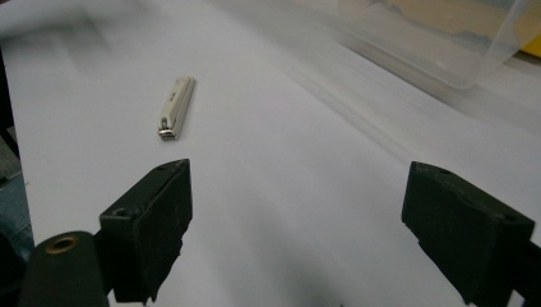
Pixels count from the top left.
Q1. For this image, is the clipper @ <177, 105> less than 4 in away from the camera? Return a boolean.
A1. false

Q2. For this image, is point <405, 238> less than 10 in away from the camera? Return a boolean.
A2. true

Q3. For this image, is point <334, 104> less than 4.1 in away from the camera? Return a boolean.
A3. false

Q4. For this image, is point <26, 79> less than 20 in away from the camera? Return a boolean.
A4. true

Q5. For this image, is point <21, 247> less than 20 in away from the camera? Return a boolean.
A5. true

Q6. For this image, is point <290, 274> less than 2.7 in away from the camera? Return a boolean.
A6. false

